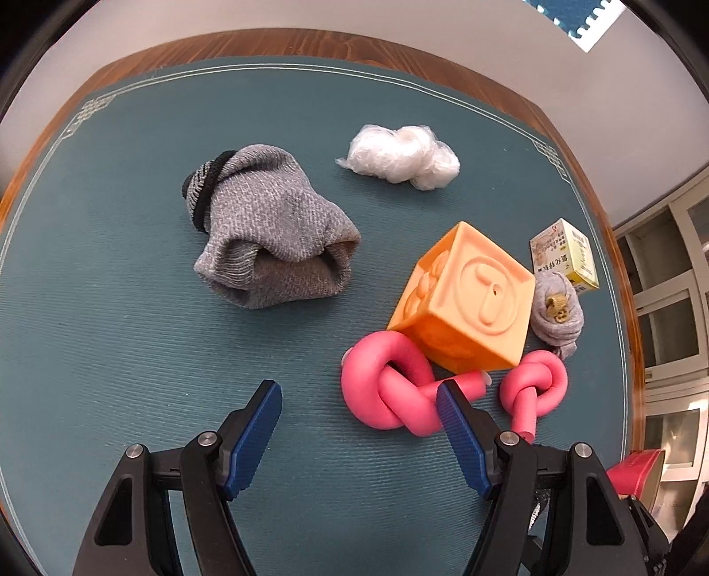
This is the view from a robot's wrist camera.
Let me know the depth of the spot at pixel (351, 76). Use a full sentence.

The depth of the spot at pixel (351, 76) is 8.8 inches.

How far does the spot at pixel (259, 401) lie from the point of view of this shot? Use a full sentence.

Seen from the camera, the spot at pixel (259, 401) lies at a depth of 3.8 inches.

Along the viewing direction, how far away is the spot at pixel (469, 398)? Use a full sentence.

From the viewpoint of this photo, the spot at pixel (469, 398) is 4.9 inches away.

